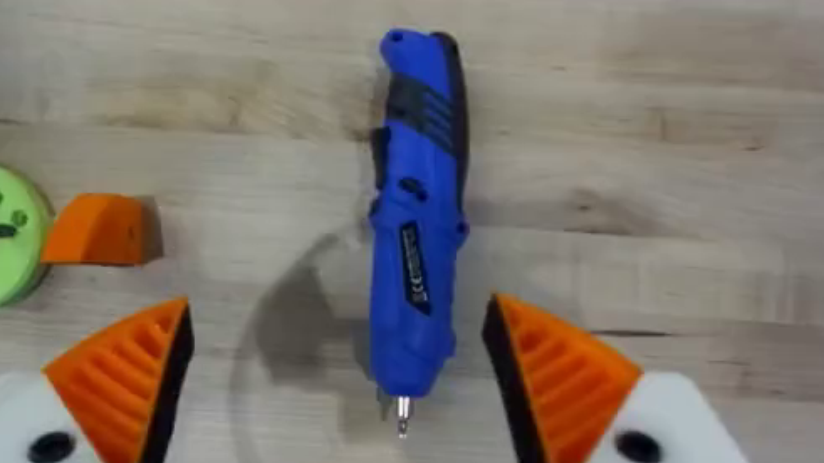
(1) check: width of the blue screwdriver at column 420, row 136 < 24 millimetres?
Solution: No.
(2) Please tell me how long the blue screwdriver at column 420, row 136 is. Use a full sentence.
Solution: Measured end to end, the blue screwdriver at column 420, row 136 is approximately 198 millimetres.
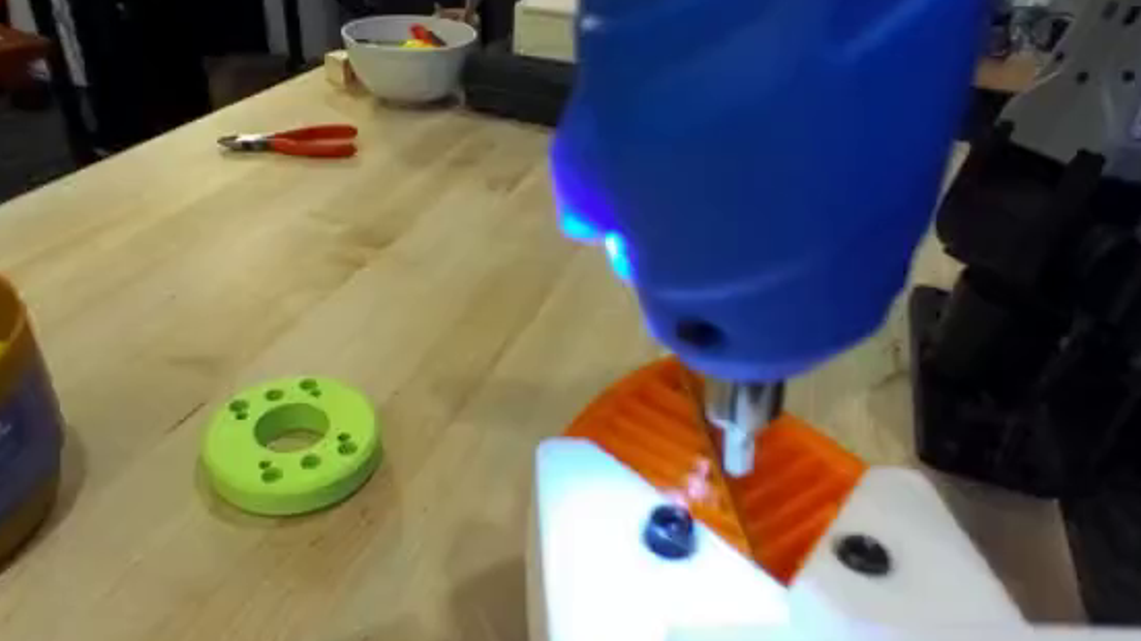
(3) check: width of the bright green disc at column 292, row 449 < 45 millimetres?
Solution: No.
